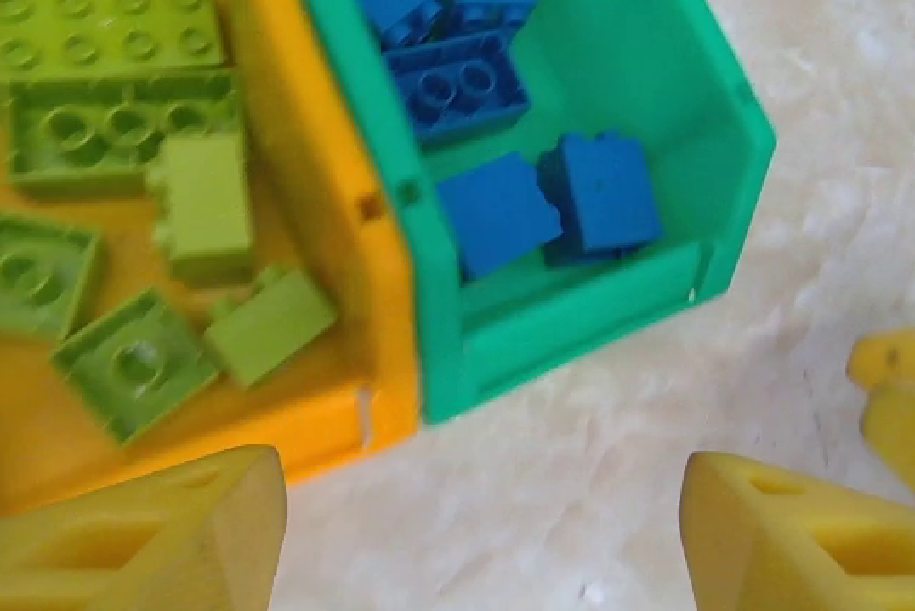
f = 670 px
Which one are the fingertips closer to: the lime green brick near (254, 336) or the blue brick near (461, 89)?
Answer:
lime green brick
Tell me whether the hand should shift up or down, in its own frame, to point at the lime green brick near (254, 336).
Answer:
down
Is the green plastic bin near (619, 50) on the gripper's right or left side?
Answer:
right
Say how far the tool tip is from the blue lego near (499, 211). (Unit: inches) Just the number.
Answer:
5.0
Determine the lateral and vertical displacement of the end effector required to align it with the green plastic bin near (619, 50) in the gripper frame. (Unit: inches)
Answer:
right by 1.9, then up by 1.1
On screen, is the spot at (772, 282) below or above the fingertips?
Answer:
above
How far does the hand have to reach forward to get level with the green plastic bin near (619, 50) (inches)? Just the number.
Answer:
6.7
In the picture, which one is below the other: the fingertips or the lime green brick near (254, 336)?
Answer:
the fingertips
